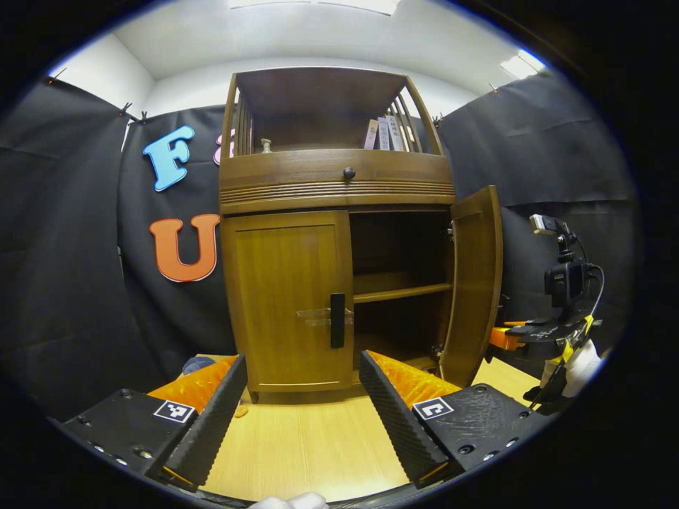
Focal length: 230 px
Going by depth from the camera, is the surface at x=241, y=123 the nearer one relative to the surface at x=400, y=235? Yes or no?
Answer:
yes
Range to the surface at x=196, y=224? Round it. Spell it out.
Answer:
seventy-four centimetres
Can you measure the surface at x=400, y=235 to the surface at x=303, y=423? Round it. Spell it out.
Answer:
seventy-six centimetres
